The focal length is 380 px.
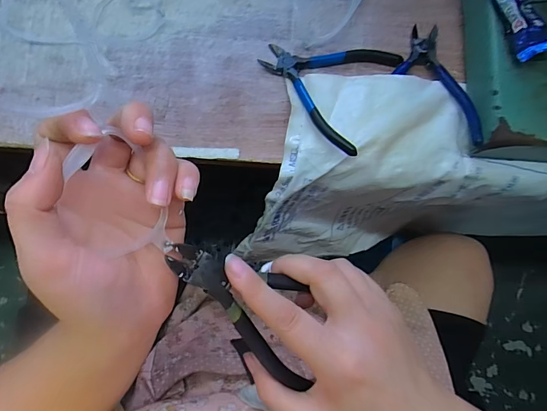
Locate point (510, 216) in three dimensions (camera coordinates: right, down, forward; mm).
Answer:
(385, 16, 635)

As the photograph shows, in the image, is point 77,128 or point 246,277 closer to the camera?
point 77,128

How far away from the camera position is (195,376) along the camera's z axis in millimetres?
340

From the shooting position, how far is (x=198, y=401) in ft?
0.842

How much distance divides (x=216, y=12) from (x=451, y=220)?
0.510m

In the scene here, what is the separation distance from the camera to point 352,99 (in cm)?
33.4

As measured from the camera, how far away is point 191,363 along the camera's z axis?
336 mm

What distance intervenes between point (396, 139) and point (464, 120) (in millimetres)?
68

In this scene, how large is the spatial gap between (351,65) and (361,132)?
73 millimetres

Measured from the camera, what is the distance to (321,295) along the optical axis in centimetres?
20.8

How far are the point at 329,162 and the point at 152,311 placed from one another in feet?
0.631

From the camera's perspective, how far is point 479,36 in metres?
0.341

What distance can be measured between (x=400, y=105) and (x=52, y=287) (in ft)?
0.967

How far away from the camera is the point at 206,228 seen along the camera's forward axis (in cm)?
93.5

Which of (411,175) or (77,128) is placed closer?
(77,128)

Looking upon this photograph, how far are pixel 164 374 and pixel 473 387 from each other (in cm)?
103.6

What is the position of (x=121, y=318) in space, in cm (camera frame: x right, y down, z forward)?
(-7.4, 5.4, 17.9)

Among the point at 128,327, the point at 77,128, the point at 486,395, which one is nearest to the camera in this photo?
the point at 77,128

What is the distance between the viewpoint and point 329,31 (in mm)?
349

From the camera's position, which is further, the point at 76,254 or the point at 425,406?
the point at 425,406

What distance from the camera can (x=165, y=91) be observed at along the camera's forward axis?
0.330m

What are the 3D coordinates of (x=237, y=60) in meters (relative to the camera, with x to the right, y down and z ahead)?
(-0.034, -0.133, 0.341)

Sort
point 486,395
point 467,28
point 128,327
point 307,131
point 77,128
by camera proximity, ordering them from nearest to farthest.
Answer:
point 77,128 < point 128,327 < point 307,131 < point 467,28 < point 486,395
